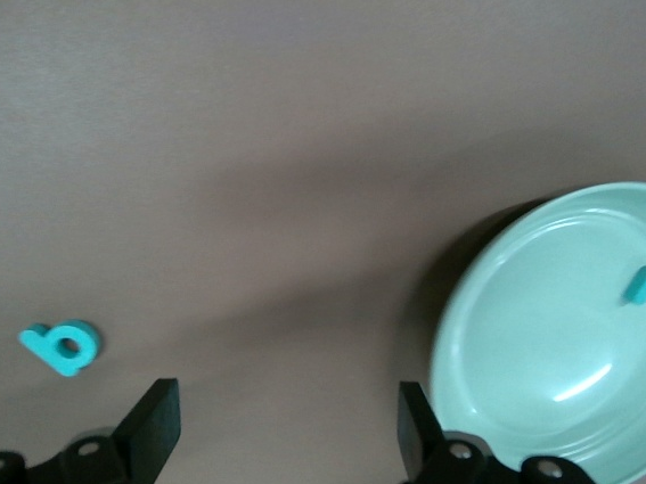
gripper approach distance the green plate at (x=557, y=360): 102 mm
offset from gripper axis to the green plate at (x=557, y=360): Right: 158 mm, down: 29 mm
